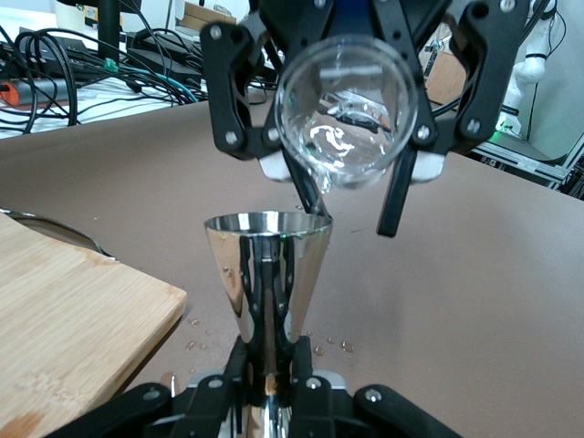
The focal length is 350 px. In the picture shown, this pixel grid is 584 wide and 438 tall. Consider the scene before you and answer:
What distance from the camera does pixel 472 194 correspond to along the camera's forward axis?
0.763m

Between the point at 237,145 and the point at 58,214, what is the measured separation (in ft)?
0.718

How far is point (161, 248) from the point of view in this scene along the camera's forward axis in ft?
1.005

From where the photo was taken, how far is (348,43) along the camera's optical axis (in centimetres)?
15.2

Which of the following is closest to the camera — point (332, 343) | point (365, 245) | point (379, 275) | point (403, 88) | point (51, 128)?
point (403, 88)

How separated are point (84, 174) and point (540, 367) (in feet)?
1.594

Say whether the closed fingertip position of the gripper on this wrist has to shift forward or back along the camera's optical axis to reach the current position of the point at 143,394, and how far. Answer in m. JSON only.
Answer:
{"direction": "back", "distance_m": 0.056}

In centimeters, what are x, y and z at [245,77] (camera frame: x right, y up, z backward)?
(-2.6, 7.6, -18.3)

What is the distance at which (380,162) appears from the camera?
0.517ft

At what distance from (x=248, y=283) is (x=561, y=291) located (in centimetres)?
52.8

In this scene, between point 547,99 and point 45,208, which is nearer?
point 45,208

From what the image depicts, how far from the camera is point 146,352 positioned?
0.208 m

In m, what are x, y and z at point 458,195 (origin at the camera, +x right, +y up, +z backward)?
(0.336, 0.056, -0.724)

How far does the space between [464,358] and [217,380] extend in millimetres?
258

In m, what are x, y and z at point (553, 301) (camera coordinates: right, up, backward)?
(0.326, -0.099, -0.442)

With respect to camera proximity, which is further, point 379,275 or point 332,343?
point 379,275

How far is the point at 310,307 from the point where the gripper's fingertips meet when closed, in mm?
136

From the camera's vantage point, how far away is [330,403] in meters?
0.106

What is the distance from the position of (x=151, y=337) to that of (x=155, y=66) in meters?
0.786

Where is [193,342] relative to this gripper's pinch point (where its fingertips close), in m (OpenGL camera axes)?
(-0.057, -0.017, -0.070)

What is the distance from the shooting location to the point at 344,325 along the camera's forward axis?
0.960 feet

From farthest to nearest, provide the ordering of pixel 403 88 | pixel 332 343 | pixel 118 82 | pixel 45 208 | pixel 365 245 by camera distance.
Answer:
pixel 118 82 > pixel 365 245 > pixel 45 208 > pixel 332 343 > pixel 403 88

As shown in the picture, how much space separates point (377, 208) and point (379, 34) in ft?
1.269

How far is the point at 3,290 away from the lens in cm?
20.5

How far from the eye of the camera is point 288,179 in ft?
0.602

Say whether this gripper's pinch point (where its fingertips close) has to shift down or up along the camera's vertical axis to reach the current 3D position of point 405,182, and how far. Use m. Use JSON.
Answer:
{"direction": "up", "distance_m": 0.081}

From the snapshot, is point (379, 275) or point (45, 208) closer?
point (45, 208)
